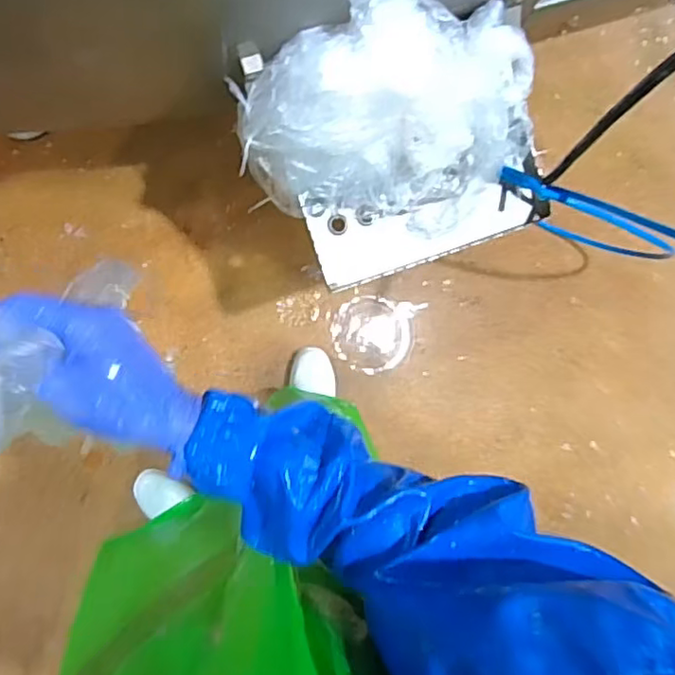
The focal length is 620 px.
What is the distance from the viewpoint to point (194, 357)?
4.471 ft

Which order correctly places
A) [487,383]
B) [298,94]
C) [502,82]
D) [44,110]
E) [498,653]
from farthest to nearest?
1. [487,383]
2. [44,110]
3. [502,82]
4. [298,94]
5. [498,653]

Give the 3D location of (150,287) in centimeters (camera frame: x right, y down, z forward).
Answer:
(-42.1, -11.4, 134.9)

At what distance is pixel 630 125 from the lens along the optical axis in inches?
65.22

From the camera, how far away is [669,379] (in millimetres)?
1628

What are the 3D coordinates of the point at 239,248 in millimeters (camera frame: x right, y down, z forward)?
(-227, -205, 1383)

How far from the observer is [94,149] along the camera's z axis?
4.280 ft

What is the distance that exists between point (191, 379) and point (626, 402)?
1051 mm

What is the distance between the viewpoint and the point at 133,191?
132.7 centimetres

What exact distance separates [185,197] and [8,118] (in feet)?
1.333

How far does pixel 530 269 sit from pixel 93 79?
1110mm

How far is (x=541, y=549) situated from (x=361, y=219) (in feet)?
2.354

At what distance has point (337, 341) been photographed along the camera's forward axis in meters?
1.441

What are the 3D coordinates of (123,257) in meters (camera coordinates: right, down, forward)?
(-0.478, -0.181, 1.337)

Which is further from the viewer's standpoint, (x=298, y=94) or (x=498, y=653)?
(x=298, y=94)

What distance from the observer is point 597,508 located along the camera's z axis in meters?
1.573

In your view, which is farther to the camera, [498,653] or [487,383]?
[487,383]

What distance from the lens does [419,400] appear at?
1496 millimetres

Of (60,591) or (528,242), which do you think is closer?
(60,591)

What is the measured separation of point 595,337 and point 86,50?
1345mm

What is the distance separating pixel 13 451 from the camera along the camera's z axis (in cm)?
128.1

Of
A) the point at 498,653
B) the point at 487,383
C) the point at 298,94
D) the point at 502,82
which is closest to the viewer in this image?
the point at 498,653

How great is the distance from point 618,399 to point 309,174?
1.051 meters
